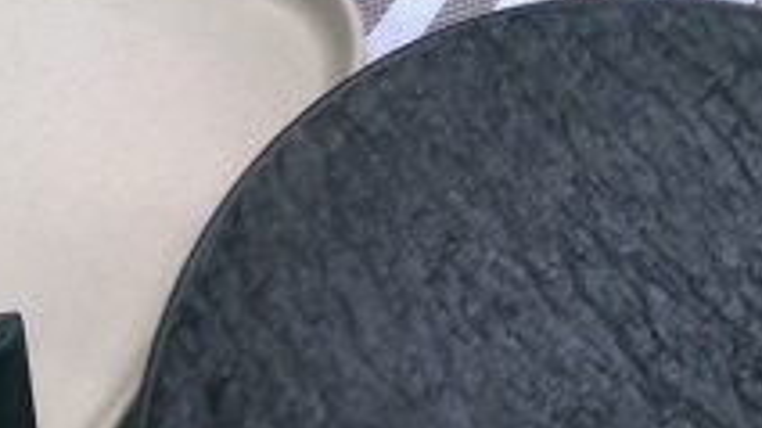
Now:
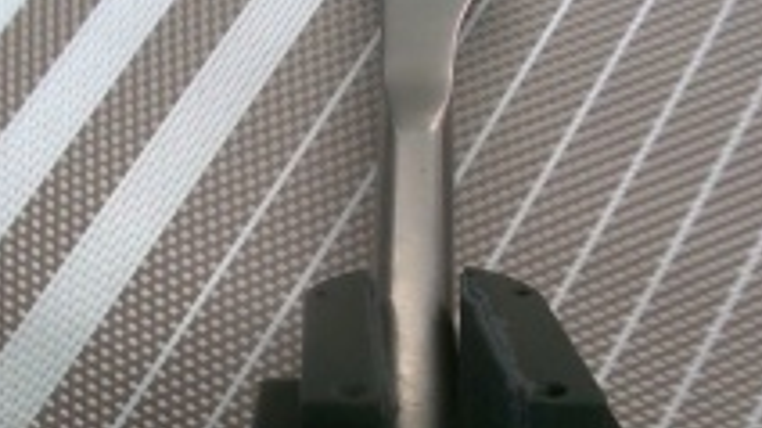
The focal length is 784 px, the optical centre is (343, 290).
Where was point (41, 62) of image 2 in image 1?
out of view
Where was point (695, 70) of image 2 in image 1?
out of view
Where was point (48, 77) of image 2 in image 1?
out of view
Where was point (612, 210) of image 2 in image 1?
out of view
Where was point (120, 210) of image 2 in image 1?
out of view
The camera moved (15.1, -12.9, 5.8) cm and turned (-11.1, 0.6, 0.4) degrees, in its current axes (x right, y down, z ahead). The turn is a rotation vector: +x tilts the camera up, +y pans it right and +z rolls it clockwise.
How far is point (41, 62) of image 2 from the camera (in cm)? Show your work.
In image 1: out of view, so can't triangulate
Depth by eye: about 13.8 cm
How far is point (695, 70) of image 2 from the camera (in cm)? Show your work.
In image 1: out of view, so can't triangulate
Depth by eye: about 14.1 cm
